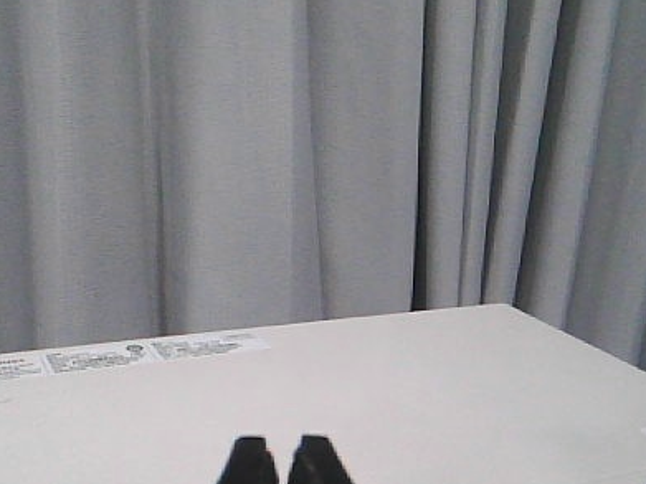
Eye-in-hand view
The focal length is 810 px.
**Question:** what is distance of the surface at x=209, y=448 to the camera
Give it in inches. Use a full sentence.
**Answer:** Along the camera's viewing axis, the surface at x=209, y=448 is 12.6 inches out.

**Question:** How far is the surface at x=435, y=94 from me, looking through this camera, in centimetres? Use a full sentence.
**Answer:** The surface at x=435, y=94 lies at roughly 69.1 centimetres from the camera.

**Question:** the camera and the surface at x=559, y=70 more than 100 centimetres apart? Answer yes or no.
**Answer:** no

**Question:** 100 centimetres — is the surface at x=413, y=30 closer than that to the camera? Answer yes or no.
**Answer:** yes

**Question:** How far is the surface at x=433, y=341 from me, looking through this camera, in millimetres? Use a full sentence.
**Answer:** The range from the camera to the surface at x=433, y=341 is 465 millimetres.

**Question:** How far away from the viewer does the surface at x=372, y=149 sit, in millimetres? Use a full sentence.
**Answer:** The estimated depth of the surface at x=372, y=149 from the camera is 681 millimetres.

